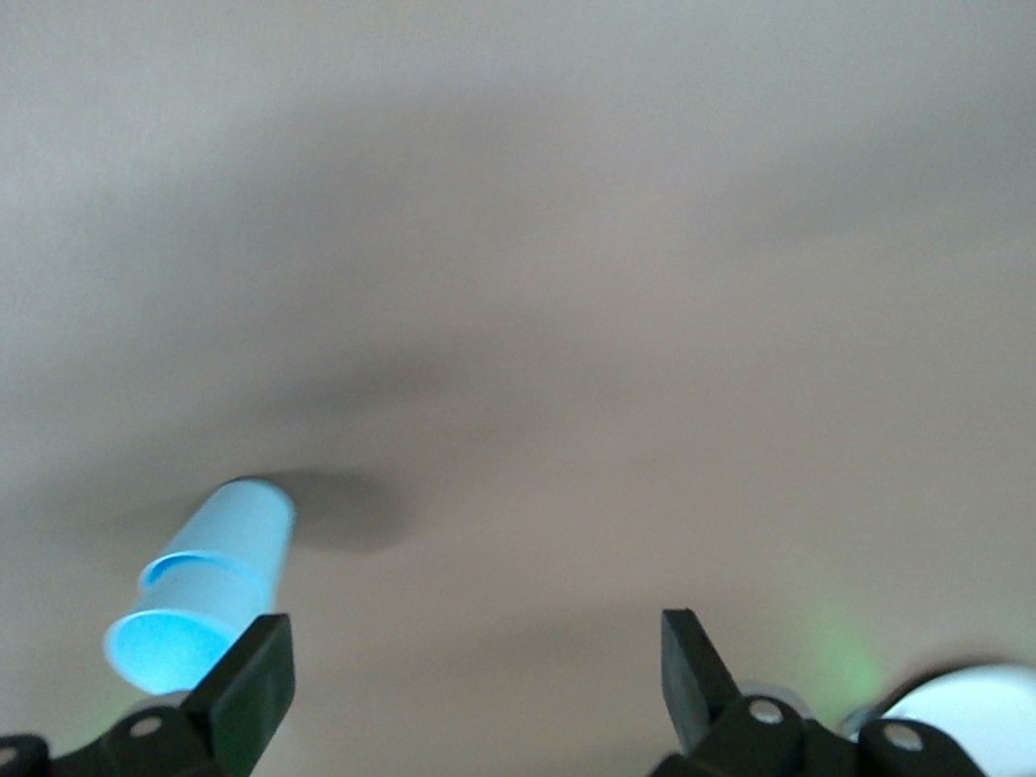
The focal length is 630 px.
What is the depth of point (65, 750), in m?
0.606
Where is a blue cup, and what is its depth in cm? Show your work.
Pixel: (214, 578)
Edge pixels: (125, 679), (289, 499)
Apparent span = sqrt((289 - 125)^2 + (679 - 499)^2) = 244 px
Actual span ≈ 14.2 cm
Depth = focal length * actual span / apparent span = 630 * 14.2 / 244 = 36.7 cm
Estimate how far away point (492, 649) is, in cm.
52.4
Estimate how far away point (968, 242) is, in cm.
34.3
